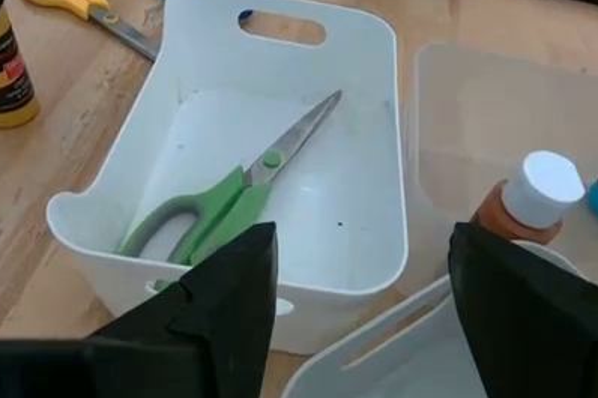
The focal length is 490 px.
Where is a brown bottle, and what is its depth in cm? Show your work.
Pixel: (525, 206)
Edge pixels: (504, 180), (561, 218)
Size in the image = sqrt((561 - 504)^2 + (218 - 180)^2) = 69 px
True size: about 2.7 cm
Depth = focal length * true size / size in the image = 490 * 2.7 / 69 = 19.2 cm
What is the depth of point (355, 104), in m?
0.328
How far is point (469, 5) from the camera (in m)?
0.506
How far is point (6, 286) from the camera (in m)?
0.234
